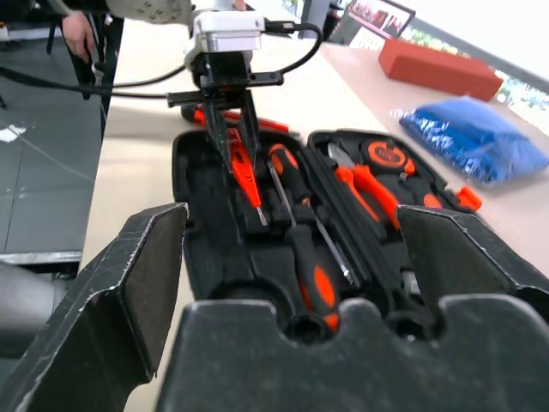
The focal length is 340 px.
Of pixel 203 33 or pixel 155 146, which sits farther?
pixel 155 146

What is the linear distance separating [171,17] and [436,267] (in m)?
0.344

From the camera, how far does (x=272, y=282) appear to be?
0.237 metres

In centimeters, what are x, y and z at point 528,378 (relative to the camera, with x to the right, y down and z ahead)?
(3.1, 2.1, 4.0)

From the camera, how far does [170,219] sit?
0.087 meters

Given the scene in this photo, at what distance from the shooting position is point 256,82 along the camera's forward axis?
308 millimetres

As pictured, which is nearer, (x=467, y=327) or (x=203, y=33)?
(x=467, y=327)

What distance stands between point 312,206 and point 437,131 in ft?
0.849

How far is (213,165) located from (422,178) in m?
0.227

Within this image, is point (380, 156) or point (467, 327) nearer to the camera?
point (467, 327)

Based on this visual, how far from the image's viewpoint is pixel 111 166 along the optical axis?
32.1cm

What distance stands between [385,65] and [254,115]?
475mm

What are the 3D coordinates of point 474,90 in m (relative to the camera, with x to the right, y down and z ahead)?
(0.406, -0.225, 0.667)

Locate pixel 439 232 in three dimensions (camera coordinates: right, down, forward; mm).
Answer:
(40, 7, 79)

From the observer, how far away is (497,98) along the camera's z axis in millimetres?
776

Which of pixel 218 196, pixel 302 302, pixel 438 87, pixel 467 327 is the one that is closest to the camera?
pixel 467 327

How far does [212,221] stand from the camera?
0.921 feet

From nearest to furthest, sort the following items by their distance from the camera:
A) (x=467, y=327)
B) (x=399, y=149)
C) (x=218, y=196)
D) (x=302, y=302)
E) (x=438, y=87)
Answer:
1. (x=467, y=327)
2. (x=302, y=302)
3. (x=218, y=196)
4. (x=399, y=149)
5. (x=438, y=87)

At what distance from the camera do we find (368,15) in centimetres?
98.2

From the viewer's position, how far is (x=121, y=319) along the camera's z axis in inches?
2.41

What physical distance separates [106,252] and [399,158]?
38.0 cm

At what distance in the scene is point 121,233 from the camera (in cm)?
7.1

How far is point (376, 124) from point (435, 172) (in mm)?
167
